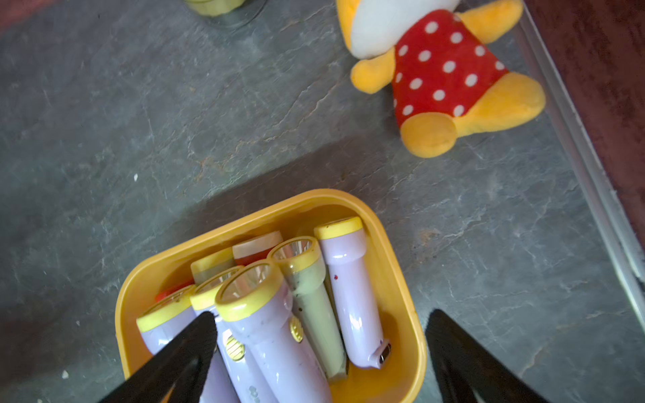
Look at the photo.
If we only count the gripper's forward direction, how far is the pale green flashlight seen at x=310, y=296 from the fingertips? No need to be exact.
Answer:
Looks like 7 centimeters.
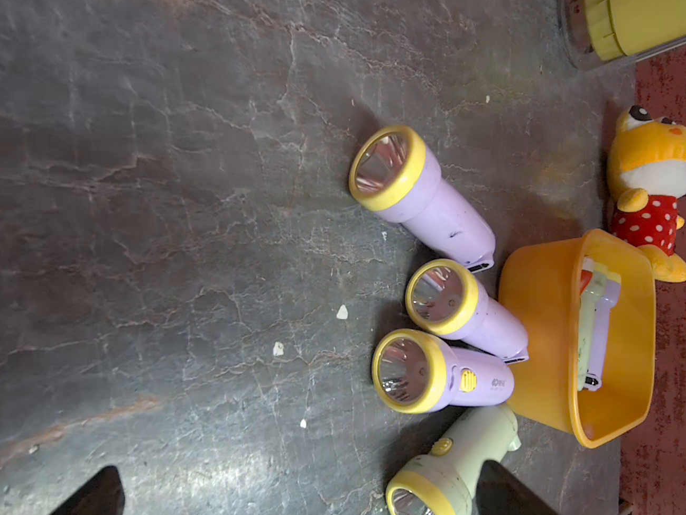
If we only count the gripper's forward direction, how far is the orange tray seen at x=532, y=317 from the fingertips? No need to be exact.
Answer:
Looks like 18 centimeters.
